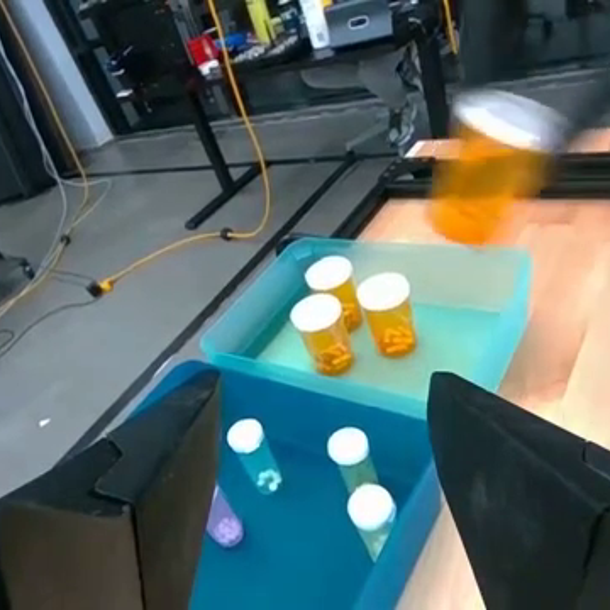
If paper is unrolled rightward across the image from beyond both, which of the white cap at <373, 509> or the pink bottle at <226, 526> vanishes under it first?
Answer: the pink bottle
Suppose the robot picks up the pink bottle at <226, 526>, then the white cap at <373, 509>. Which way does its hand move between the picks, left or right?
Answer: right
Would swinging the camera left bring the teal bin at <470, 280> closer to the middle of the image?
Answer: no
